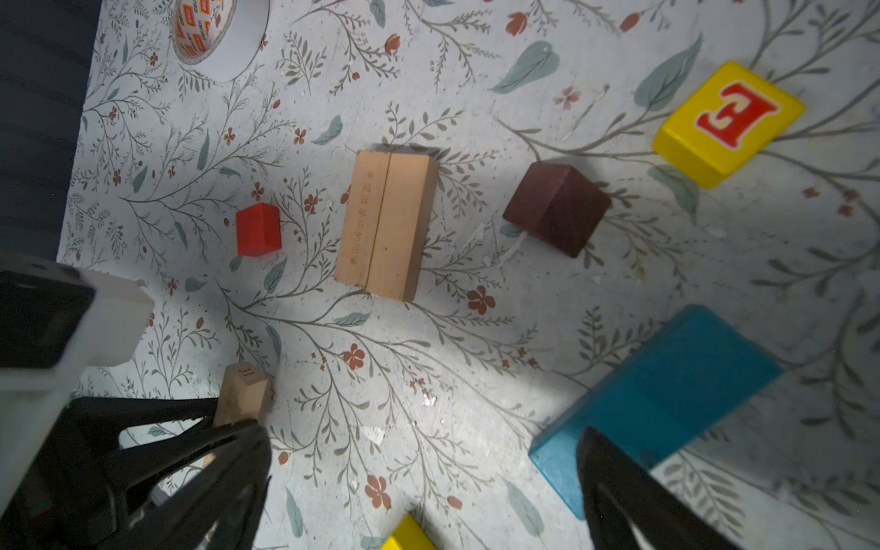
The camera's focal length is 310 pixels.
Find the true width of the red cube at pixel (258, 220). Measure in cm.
3.2 centimeters

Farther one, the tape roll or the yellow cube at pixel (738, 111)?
the tape roll

